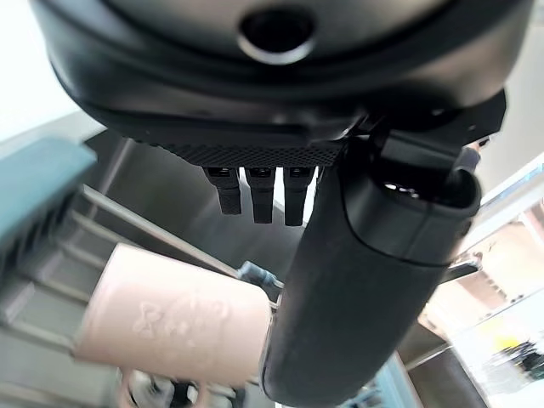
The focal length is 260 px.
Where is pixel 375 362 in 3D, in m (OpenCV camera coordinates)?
(0.029, 0.046, 0.081)

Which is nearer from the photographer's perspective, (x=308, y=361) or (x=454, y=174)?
(x=454, y=174)

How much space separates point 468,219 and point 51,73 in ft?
1.07

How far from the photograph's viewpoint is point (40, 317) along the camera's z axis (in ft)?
0.58

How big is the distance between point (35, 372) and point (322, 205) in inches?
8.50

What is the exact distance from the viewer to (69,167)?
176mm

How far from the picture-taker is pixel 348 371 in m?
0.08

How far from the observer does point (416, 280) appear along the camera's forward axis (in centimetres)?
6.5

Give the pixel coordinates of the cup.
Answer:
(174, 323)

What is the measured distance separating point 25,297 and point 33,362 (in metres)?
0.04

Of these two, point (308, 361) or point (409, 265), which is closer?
point (409, 265)

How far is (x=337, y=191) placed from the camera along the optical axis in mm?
65

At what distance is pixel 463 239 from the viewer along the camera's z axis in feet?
0.21

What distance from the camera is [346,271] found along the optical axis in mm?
67

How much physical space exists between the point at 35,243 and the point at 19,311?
0.155 feet

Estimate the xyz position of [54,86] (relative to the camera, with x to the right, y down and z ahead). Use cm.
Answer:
(-19.7, -11.0, 21.9)

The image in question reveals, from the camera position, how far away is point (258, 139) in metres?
0.06
